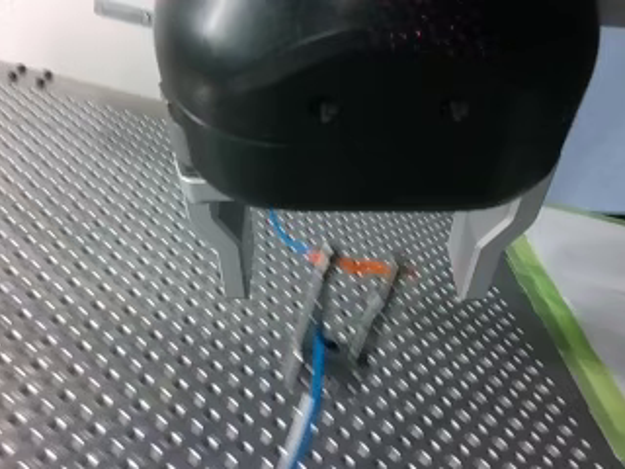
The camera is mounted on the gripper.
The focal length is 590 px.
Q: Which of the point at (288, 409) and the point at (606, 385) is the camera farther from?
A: Of the point at (288, 409) and the point at (606, 385), the one with the larger depth is the point at (606, 385).
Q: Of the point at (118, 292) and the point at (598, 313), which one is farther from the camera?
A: Between the point at (598, 313) and the point at (118, 292), the greater distance from the camera belongs to the point at (598, 313).
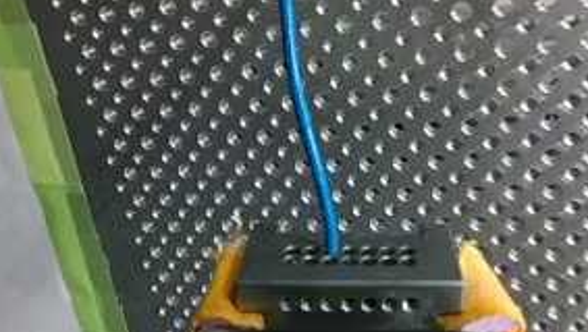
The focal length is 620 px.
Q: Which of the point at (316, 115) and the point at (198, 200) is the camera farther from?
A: Of the point at (316, 115) and the point at (198, 200), the one with the larger depth is the point at (198, 200).
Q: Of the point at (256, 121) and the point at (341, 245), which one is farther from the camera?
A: Between the point at (341, 245) and the point at (256, 121), the greater distance from the camera belongs to the point at (256, 121).
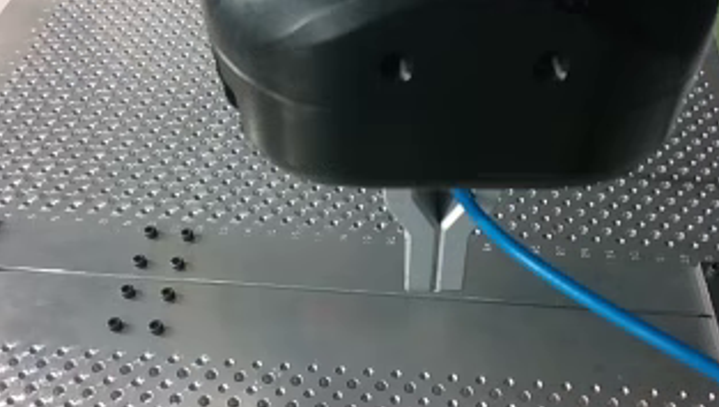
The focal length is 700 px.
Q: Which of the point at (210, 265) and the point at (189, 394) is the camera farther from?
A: Of the point at (210, 265) and the point at (189, 394), the one with the larger depth is the point at (210, 265).
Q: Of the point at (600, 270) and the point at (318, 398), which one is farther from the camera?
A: Between the point at (318, 398) and the point at (600, 270), the greater distance from the camera belongs to the point at (600, 270).
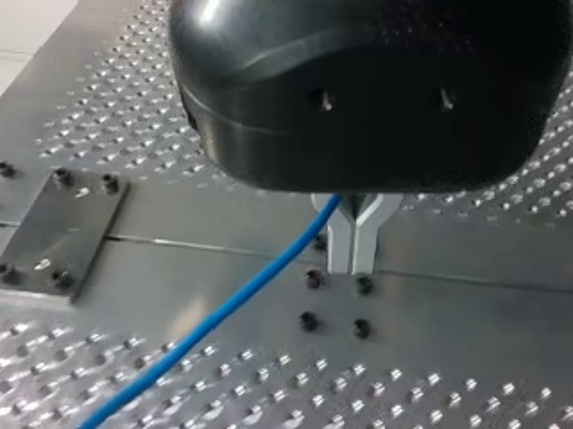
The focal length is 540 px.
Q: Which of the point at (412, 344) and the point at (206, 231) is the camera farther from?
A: Of the point at (412, 344) and the point at (206, 231), the one with the larger depth is the point at (206, 231).
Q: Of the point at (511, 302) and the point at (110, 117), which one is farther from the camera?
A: Between the point at (110, 117) and the point at (511, 302), the greater distance from the camera belongs to the point at (110, 117).
